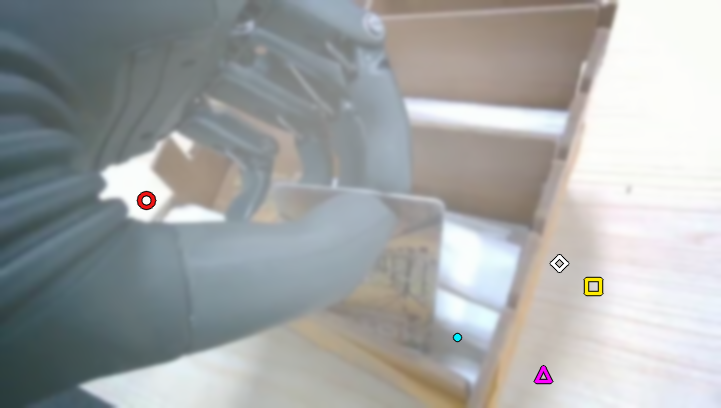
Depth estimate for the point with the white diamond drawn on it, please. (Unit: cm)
19.5 cm
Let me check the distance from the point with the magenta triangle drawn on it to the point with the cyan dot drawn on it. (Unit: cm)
4.0 cm
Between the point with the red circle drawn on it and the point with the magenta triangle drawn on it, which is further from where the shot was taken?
the point with the red circle drawn on it
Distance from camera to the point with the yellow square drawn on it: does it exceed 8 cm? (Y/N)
Y
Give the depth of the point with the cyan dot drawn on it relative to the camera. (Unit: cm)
18.3 cm
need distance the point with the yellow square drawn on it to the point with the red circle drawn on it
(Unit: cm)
34.0 cm
